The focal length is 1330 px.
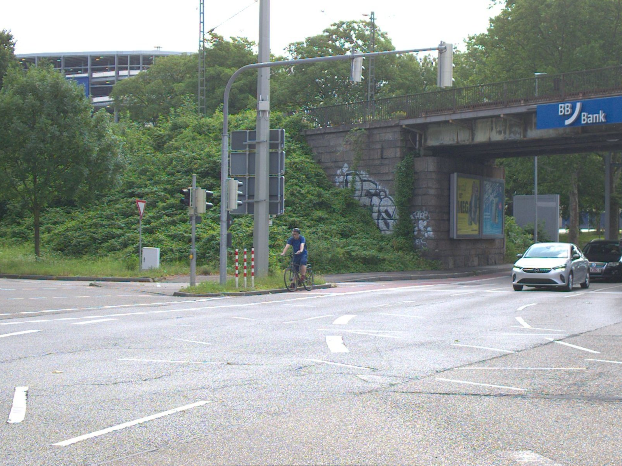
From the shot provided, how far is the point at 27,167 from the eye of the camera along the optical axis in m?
56.0

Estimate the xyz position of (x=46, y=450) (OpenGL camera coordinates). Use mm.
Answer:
(-2173, -1775, -10946)

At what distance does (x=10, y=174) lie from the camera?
58.6m

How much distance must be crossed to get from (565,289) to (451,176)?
1803 centimetres

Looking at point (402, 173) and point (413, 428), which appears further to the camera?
point (402, 173)

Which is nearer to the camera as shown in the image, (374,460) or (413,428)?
(374,460)

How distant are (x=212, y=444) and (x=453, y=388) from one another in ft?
17.5

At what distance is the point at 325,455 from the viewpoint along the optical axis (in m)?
10.3

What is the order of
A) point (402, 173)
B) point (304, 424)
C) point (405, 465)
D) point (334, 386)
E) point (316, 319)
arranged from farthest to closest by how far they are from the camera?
point (402, 173), point (316, 319), point (334, 386), point (304, 424), point (405, 465)

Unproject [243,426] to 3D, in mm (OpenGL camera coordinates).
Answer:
(-625, -1774, -12278)

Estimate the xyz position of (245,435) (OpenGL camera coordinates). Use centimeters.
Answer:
(-57, -176, -1166)

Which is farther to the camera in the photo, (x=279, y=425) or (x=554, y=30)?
(x=554, y=30)

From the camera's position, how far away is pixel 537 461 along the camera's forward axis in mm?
9764

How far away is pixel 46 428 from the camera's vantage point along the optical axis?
12456mm

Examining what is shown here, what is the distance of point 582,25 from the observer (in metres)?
79.8

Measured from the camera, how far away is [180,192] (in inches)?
2490

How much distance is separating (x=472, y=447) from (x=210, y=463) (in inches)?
85.1

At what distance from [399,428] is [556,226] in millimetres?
69029

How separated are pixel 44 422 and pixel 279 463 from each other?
3.95 metres

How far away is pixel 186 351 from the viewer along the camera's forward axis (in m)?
22.5

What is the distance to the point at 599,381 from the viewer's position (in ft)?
54.3

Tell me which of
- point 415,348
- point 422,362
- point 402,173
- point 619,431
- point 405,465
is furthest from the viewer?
point 402,173

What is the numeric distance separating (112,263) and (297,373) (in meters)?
41.1
